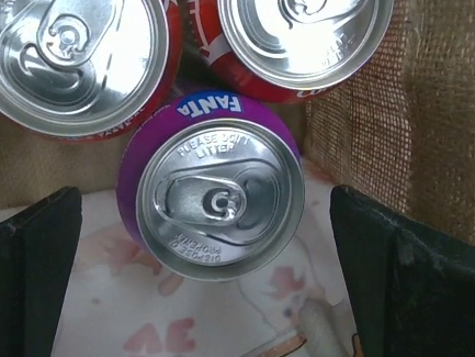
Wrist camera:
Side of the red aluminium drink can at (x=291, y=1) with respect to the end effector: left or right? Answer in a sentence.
The lateral correction needed for the red aluminium drink can at (x=291, y=1) is to the right.
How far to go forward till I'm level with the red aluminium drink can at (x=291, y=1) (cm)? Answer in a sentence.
The gripper's remaining advance to be level with the red aluminium drink can at (x=291, y=1) is 2.8 cm.
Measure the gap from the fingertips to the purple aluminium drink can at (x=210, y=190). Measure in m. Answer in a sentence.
From the end effector fingertips to the purple aluminium drink can at (x=210, y=190) it is 0.016 m.
